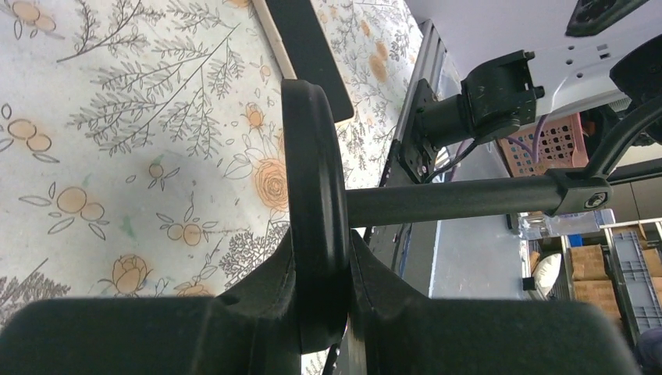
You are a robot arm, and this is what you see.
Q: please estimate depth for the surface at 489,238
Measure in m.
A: 0.619 metres or so.
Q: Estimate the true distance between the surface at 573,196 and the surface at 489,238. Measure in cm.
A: Around 50.2 centimetres.
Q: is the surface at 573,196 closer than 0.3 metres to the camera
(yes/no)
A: Yes
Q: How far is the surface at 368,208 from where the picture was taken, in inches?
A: 5.8 inches, roughly.
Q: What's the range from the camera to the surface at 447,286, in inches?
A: I'd estimate 17.1 inches.
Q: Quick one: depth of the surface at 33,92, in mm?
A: Looks like 156 millimetres.
